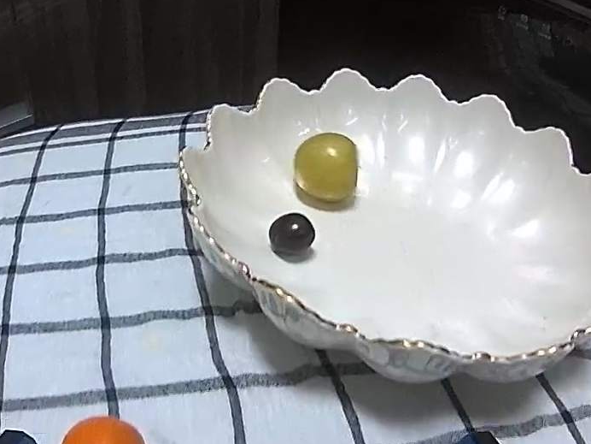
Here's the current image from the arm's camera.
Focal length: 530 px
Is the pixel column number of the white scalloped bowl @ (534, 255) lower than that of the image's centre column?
No
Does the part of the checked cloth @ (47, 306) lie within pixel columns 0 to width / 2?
Yes
